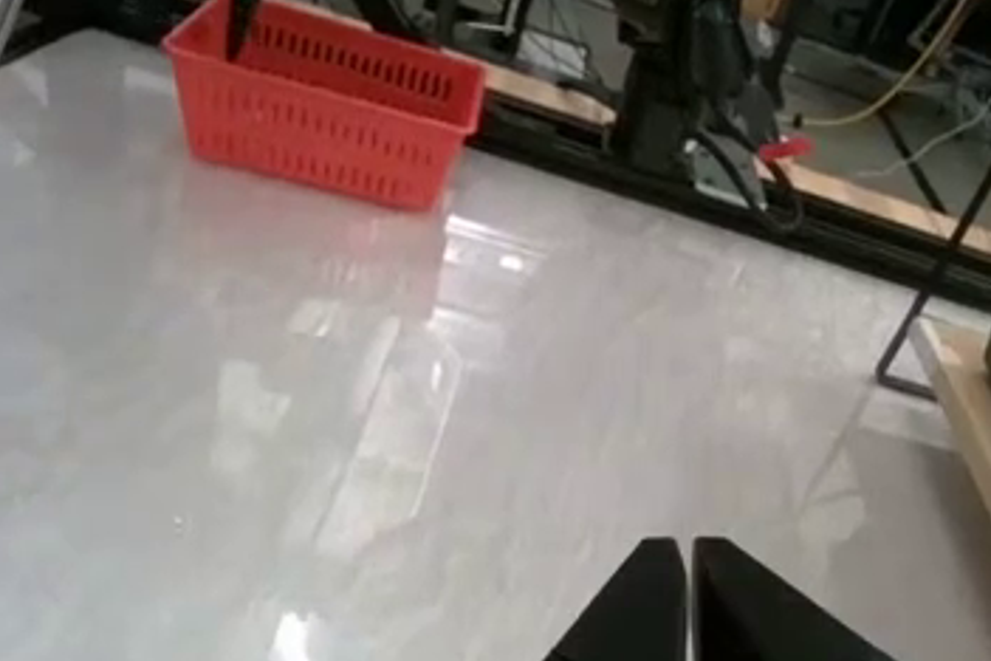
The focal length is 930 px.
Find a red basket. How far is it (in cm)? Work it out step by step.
Position in the image: (337, 111)
Opposite edges: (174, 62), (464, 134)
Apparent span = sqrt((464 - 174)^2 + (134 - 62)^2) = 299 px
Real span: about 13.9 cm
Distance = focal length * real span / apparent span = 930 * 13.9 / 299 = 43.2 cm
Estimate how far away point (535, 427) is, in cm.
38.5
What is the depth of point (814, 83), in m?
3.612
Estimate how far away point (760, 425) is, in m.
0.439
